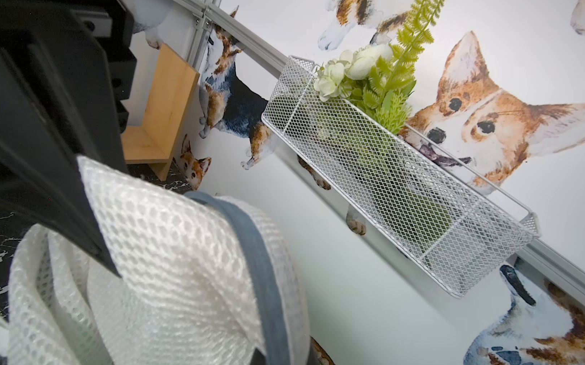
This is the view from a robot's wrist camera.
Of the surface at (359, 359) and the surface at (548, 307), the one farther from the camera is the surface at (359, 359).
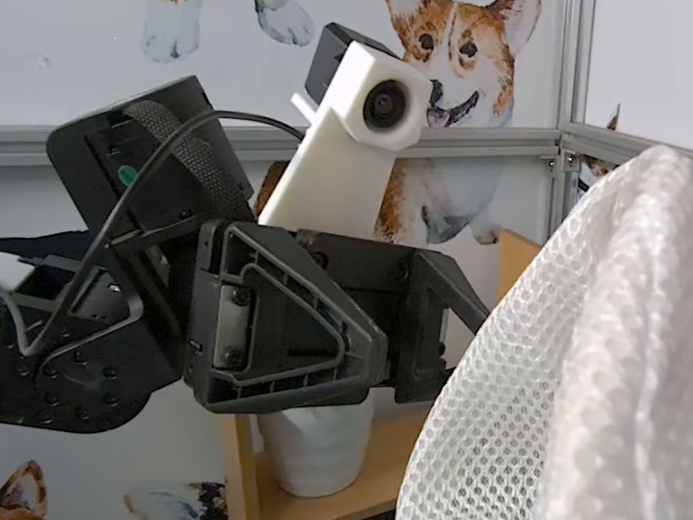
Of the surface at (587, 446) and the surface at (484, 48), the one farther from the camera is the surface at (484, 48).
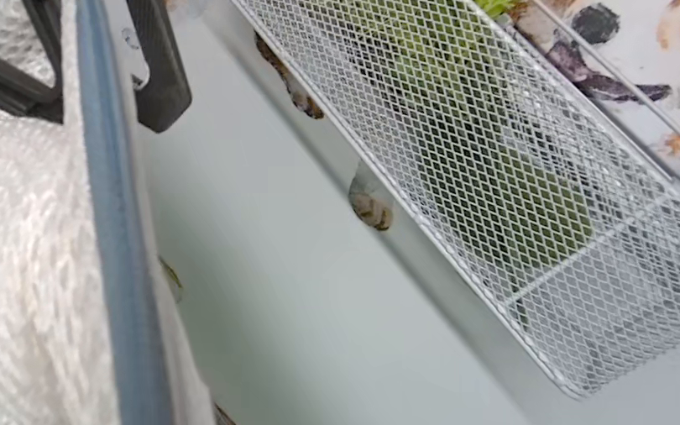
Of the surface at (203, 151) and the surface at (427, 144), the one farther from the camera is the surface at (203, 151).
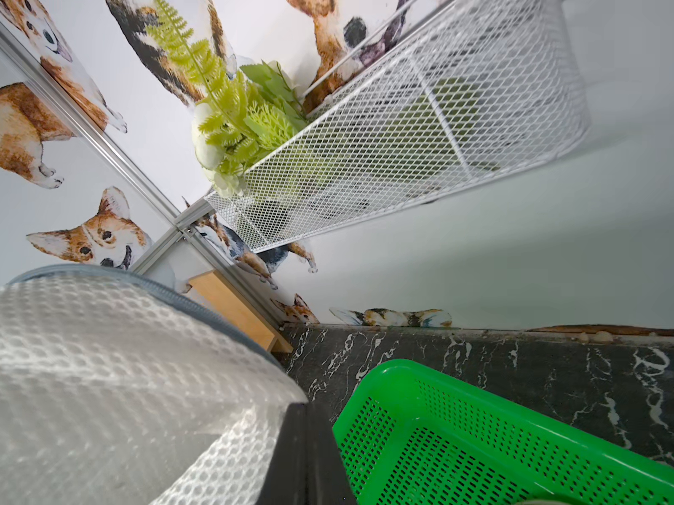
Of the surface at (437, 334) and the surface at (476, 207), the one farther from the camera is the surface at (437, 334).
